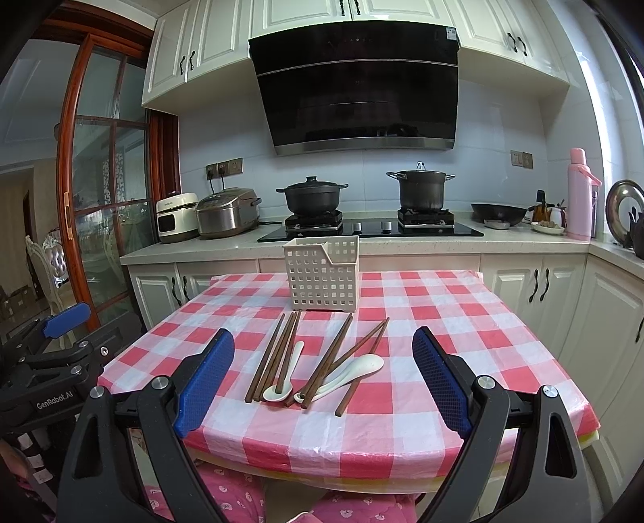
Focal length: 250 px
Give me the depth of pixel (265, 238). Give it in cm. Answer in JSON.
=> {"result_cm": 87}
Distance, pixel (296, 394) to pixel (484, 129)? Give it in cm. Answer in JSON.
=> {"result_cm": 151}
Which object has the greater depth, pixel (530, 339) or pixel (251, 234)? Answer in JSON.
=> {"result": "pixel (251, 234)"}
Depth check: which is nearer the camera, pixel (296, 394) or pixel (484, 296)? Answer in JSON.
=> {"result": "pixel (296, 394)"}
